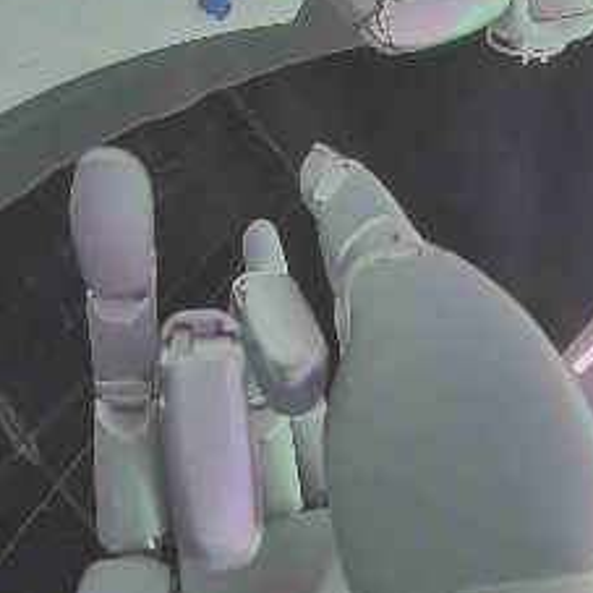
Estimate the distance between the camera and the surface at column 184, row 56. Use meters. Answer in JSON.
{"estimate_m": 0.29}

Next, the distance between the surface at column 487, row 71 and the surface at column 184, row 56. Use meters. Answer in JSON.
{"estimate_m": 0.67}

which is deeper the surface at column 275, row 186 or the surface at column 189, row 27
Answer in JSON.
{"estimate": "surface at column 275, row 186"}

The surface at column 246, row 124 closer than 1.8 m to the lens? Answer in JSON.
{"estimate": true}

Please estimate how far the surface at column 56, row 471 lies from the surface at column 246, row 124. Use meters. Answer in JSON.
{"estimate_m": 0.81}

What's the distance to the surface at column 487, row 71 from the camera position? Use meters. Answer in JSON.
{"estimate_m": 0.64}

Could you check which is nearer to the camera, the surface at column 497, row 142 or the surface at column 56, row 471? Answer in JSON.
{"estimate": "surface at column 56, row 471"}

